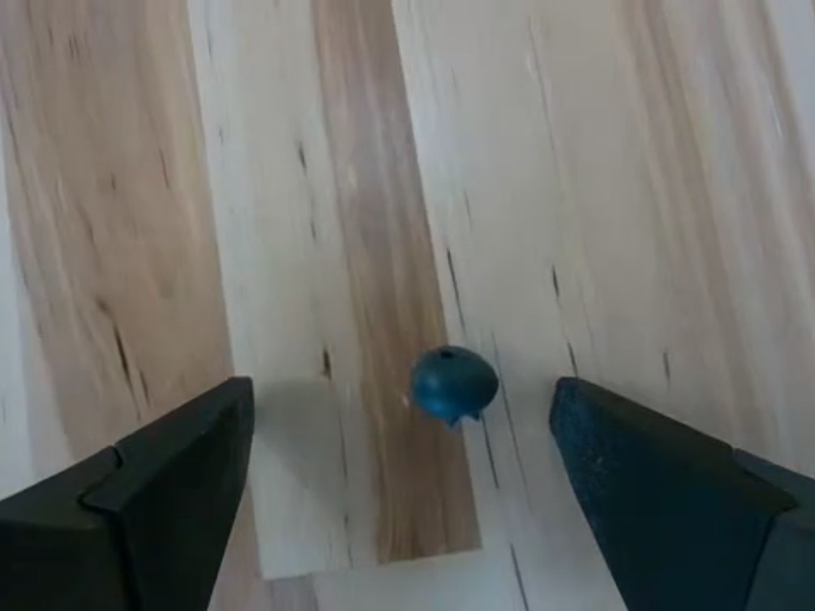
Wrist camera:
From the end effector fingertips to the small dark-blue berry it is 1 centimeter.
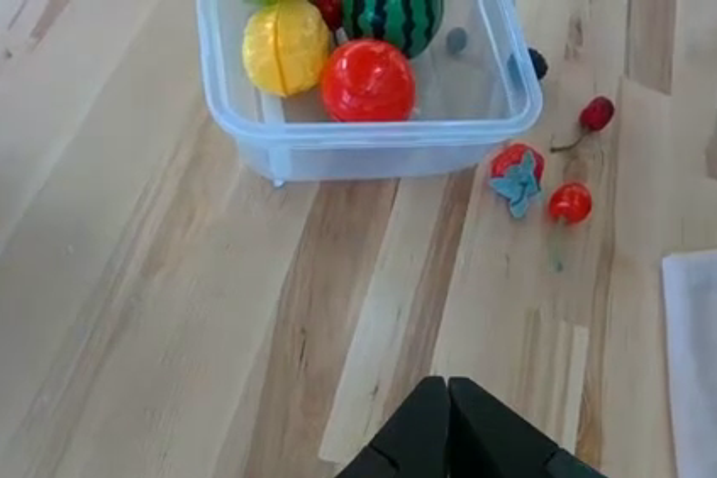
From the end effector fingertips to the red ball at column 370, row 78 it is 24 centimeters.
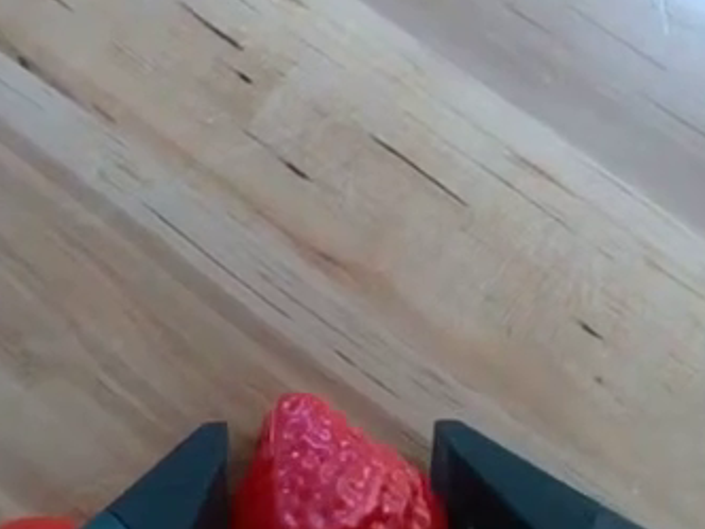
From the end effector fingertips to the strawberry at column 330, row 508 it is 2 centimeters.
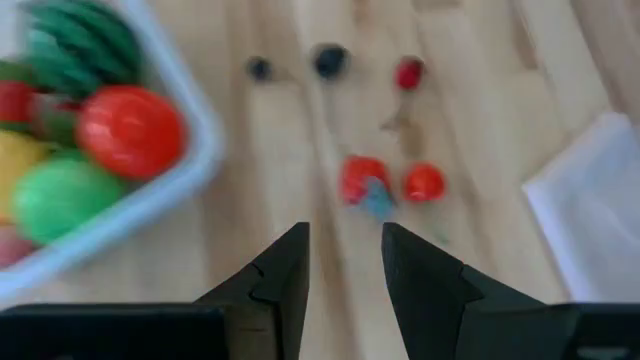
From the end effector fingertips to the small red tomato it is 11 centimeters.
